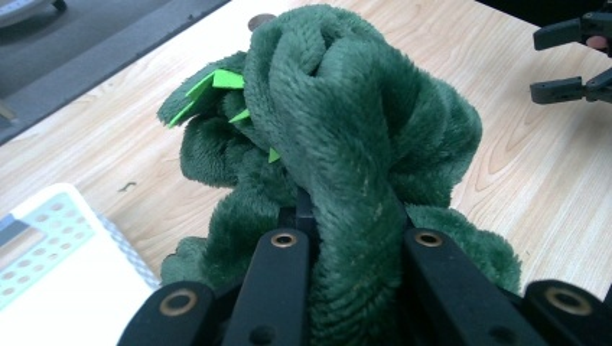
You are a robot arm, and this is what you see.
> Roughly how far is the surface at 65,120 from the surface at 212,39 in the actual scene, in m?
0.223m
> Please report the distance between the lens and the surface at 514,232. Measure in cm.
30.1cm
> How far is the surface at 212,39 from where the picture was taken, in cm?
45.8cm
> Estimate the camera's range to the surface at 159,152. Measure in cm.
36.6cm
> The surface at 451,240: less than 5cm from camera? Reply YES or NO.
NO
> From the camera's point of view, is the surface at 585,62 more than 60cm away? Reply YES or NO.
NO
